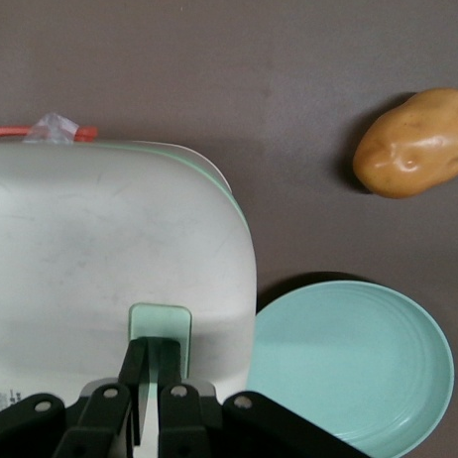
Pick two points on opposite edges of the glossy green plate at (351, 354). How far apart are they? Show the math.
Actual span ~ 18.4 cm
Edge pixels: (265, 308), (446, 408)
Span in pixels = sqrt((446 - 265)**2 + (408 - 308)**2) = 207 px
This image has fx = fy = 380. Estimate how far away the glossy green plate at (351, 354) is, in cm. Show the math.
Depth = focal length * actual span / span in pixels = 380 * 18.4 / 207 = 33.8 cm
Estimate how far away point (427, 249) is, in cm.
33.0
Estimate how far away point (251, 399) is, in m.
0.103
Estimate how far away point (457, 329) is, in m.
0.344
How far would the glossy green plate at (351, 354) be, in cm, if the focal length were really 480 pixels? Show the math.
Depth = focal length * actual span / span in pixels = 480 * 18.4 / 207 = 42.7 cm
